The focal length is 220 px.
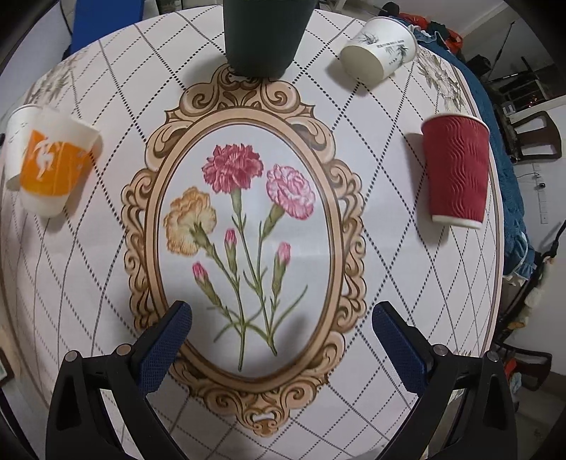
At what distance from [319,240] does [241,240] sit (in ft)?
0.207

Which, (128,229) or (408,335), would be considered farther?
(128,229)

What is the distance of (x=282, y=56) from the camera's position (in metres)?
0.136

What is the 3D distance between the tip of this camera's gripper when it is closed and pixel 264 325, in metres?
0.055

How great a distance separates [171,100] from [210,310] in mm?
194

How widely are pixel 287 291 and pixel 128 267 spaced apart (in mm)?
137

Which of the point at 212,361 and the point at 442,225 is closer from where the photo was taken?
the point at 212,361

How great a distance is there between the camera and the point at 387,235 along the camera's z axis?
189 mm

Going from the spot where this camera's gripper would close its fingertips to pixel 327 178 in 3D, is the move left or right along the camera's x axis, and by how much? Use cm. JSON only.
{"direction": "right", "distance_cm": 3.8}

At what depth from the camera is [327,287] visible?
0.179 m

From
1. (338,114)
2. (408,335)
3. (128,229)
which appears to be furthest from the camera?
(338,114)

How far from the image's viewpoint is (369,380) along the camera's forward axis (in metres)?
0.190

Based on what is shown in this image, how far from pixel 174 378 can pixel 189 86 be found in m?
0.277

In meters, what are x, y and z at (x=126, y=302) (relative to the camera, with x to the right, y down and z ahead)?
(-0.135, 0.054, 0.150)

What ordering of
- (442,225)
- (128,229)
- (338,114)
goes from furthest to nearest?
(442,225)
(338,114)
(128,229)

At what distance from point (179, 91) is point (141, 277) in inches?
6.87

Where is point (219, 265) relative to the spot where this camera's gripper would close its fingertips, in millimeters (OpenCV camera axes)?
(-49, -17, 35)

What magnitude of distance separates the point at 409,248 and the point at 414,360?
15.8cm

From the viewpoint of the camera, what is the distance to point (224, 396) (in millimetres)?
165

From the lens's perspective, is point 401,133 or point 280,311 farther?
point 401,133

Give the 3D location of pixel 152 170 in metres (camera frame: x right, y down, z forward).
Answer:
(-0.107, -0.059, 0.154)

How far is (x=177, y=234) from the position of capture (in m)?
0.159

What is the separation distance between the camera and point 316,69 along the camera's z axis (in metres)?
0.177

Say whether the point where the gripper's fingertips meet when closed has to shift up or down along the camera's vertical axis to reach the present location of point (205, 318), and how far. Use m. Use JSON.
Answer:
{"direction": "down", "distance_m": 0.027}

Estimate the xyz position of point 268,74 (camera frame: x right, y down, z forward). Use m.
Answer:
(-0.012, -0.153, 0.159)

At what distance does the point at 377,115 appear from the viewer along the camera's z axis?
0.189m

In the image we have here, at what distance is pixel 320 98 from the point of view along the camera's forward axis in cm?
17.8
